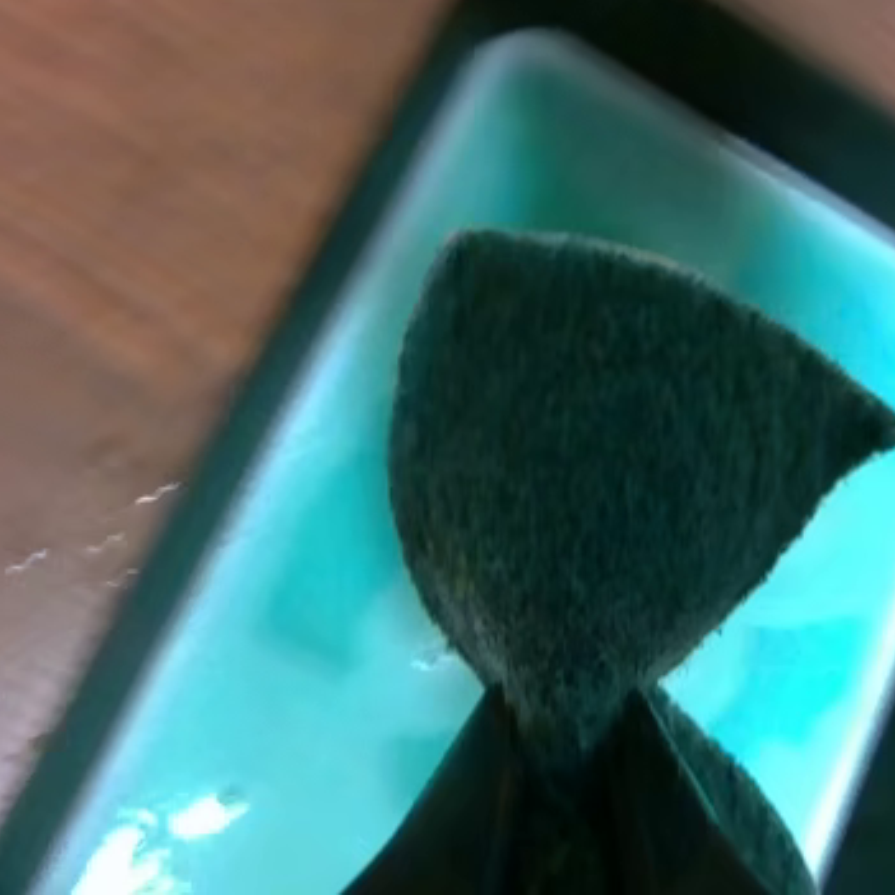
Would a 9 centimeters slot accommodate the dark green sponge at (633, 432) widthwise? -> yes
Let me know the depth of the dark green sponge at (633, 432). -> 85 millimeters
